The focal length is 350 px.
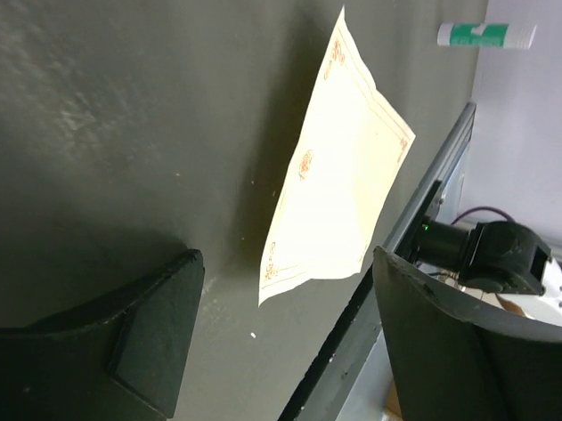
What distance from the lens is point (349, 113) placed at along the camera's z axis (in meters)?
0.22

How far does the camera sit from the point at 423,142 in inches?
16.34

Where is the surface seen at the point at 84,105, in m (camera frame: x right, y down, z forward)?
(-0.056, -0.030, 0.098)

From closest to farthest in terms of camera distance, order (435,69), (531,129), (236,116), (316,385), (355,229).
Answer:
(236,116) → (355,229) → (316,385) → (435,69) → (531,129)

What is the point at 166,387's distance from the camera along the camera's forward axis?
105 mm

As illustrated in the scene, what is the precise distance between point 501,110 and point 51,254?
2.343 feet

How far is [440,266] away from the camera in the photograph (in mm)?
465

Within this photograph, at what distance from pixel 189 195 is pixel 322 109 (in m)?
0.08

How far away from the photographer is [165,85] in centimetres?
11.7

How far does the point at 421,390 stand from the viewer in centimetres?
9.4

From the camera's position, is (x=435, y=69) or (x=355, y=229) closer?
(x=355, y=229)

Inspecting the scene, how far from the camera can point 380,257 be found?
0.14 m

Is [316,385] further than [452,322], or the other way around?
[316,385]

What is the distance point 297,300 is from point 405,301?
0.495 feet

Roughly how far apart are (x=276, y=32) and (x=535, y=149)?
66.4 centimetres

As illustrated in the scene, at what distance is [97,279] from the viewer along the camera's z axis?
0.12 m

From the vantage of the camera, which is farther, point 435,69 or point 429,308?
point 435,69

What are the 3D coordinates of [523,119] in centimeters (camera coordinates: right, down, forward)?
(42.7, -16.0, 60.3)

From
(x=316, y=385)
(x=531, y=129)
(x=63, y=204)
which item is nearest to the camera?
(x=63, y=204)

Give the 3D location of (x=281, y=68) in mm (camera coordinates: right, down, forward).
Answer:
(0, -67, 163)

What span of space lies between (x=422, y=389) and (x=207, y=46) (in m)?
0.13

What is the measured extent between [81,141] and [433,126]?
16.68 inches

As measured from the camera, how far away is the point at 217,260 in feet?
0.54
